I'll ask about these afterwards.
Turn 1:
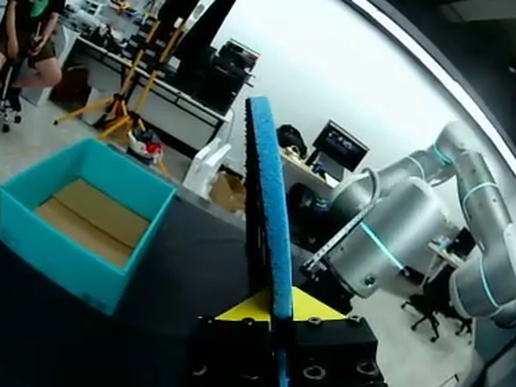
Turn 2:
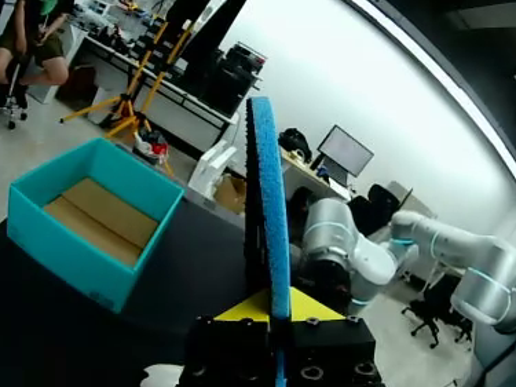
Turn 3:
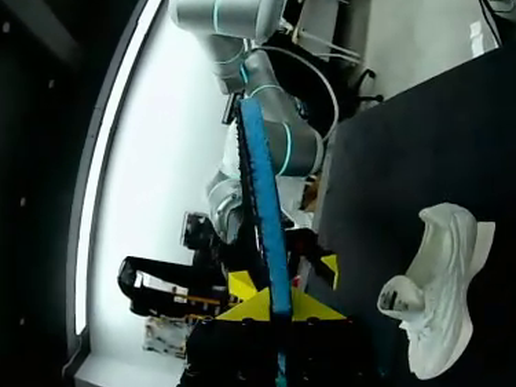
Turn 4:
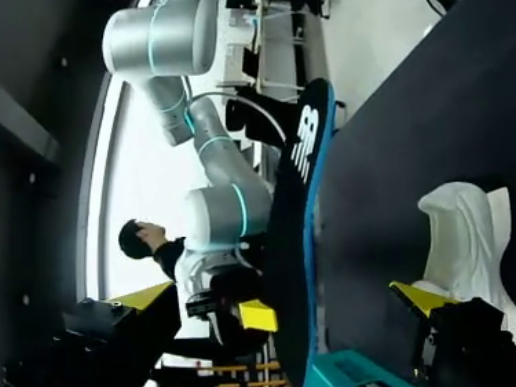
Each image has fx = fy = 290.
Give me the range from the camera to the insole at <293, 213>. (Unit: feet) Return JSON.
{"result_ft": 0.7}
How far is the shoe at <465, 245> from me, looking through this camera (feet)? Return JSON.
{"result_ft": 0.9}
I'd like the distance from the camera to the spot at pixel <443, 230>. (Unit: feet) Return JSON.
{"result_ft": 1.0}
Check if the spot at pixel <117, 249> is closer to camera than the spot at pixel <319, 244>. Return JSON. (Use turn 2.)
{"result": false}
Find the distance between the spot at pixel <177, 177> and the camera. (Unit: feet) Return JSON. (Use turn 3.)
{"result_ft": 10.6}
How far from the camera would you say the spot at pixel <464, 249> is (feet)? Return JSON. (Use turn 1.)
{"result_ft": 12.1}
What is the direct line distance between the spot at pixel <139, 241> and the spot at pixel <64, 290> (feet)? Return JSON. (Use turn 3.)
{"result_ft": 3.8}
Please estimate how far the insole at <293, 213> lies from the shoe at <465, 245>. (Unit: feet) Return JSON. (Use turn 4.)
{"result_ft": 0.7}
